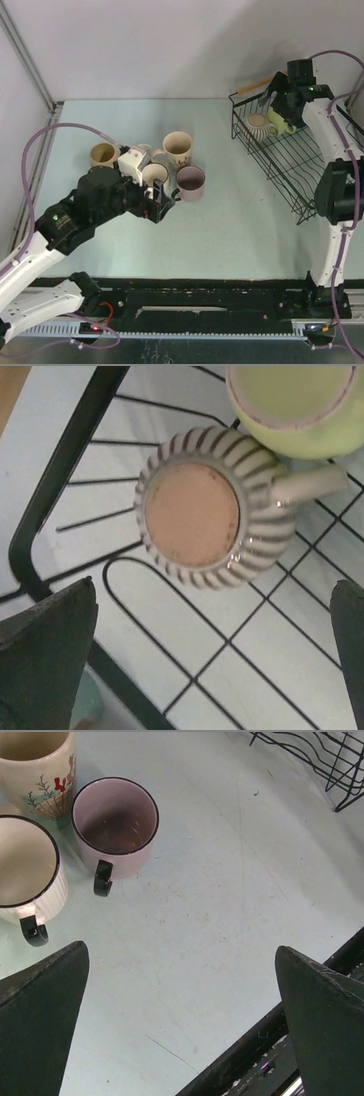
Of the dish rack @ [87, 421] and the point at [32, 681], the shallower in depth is the point at [32, 681].
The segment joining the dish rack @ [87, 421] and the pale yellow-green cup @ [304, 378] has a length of 3.9 inches.
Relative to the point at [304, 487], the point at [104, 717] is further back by 8.4 inches.
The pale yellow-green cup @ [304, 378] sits 6.4 inches from the camera.
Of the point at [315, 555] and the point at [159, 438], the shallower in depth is the point at [315, 555].
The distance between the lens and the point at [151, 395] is 13.2 inches.
